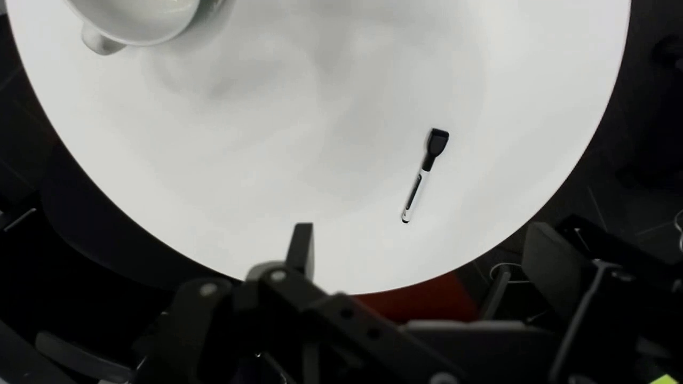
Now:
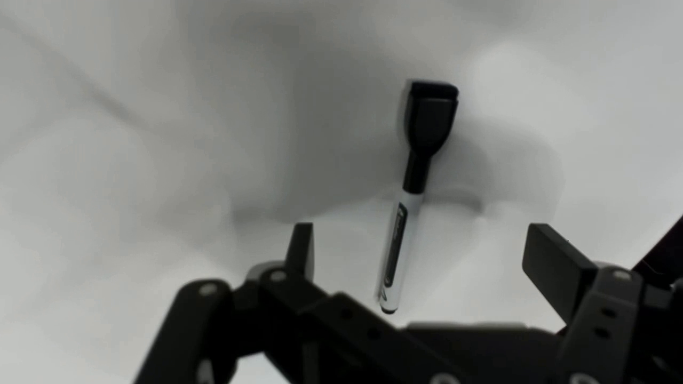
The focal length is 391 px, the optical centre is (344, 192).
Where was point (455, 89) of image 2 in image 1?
[448, 134]
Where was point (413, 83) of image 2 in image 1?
[433, 129]
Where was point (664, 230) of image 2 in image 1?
[534, 211]
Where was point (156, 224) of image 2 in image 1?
[320, 162]
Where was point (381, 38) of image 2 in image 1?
[424, 111]
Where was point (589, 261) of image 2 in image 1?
on the gripper
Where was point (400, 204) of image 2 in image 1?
[419, 174]
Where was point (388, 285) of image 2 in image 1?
[407, 208]
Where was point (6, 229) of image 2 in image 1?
[264, 152]
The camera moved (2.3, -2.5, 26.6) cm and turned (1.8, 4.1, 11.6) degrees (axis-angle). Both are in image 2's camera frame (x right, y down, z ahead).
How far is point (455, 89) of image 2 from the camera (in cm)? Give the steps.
Match in image 1: (448, 134)
Lens distortion: small
With the camera's turn undone = (448, 134) rotated by (-1.8, -4.1, -11.6) degrees = (406, 131)
Parallax in x = 406 - 455 = -49 px
Pixels from centre = 406 - 344 = 62 px
Depth = (focal length * move right - pixels from centre * move ahead) / parallax = (391 * 2.3 - 62 * 26.6) / (-49) = (899.3 - 1649.2) / (-49) = -749.9 / (-49) = 15.3 cm
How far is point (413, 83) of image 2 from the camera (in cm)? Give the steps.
Match in image 1: (433, 129)
Lens distortion: small
With the camera's turn undone = (433, 129) rotated by (-1.8, -4.1, -11.6) degrees = (391, 129)
Parallax in y = 129 - 83 = 46 px
Pixels from centre = 129 - 192 = -63 px
Depth = (focal length * move down - pixels from centre * move ahead) / parallax = (391 * (-2.5) - (-63) * 26.6) / 46 = (-977.5 - (-1675.8)) / 46 = 698.3 / 46 = 15.2 cm
